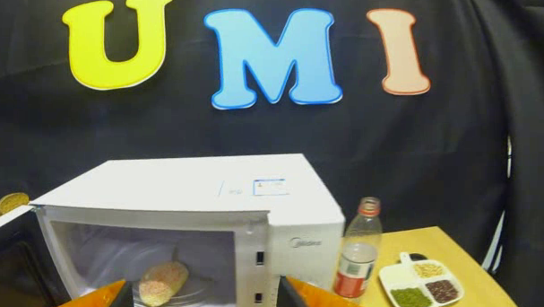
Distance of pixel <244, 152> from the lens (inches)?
28.7 in

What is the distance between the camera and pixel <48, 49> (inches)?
23.8 in

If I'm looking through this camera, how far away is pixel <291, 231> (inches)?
11.0 in

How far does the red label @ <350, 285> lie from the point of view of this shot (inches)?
16.0 in

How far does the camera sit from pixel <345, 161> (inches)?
29.8 in

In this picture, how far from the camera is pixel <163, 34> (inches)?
25.8 in

